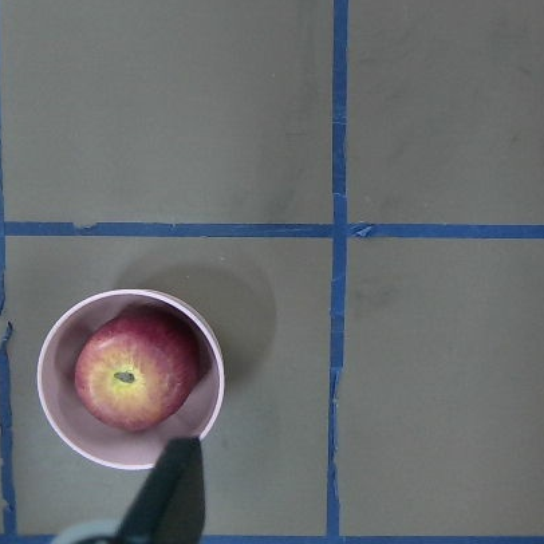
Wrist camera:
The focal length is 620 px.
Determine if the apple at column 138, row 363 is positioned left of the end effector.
yes
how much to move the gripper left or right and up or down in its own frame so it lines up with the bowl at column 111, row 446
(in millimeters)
The alignment correction needed for the bowl at column 111, row 446 in the tool frame is 167 mm to the left and 116 mm down.
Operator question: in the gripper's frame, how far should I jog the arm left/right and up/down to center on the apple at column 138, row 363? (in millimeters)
To center the apple at column 138, row 363 on the tool axis, the gripper moves 140 mm to the left and 52 mm down.
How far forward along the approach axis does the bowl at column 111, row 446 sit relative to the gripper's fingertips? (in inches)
About 9.5 in along the axis.
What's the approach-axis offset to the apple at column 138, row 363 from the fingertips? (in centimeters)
Approx. 21.9 cm.
